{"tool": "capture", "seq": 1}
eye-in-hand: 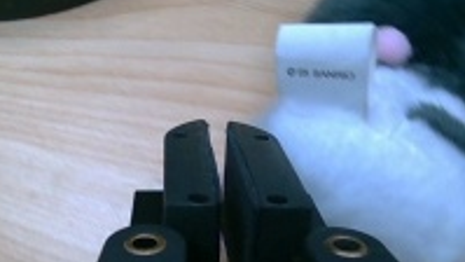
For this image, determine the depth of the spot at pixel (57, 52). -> That's 18.4 cm.
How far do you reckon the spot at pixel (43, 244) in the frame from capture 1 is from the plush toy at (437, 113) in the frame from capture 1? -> I'd say 10.6 cm.
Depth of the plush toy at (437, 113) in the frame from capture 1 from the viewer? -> I'd estimate 12.4 cm.
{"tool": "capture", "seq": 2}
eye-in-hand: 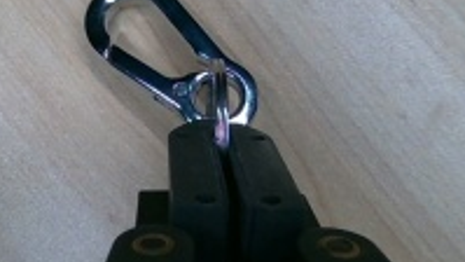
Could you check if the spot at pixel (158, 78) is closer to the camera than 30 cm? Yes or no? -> yes
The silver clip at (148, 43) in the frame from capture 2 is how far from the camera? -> About 12.6 cm from the camera.
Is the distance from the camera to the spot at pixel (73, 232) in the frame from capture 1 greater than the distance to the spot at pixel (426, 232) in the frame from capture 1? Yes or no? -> yes
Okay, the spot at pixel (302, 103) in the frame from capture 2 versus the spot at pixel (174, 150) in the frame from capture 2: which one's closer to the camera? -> Looks like the spot at pixel (174, 150) in the frame from capture 2.
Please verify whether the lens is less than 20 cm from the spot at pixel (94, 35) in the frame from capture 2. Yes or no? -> yes
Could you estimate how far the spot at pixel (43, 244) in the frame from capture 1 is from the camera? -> It's 13.5 cm away.
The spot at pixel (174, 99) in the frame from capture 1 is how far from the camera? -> I'd say 17.1 cm.
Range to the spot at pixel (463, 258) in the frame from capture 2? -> Around 13.5 cm.
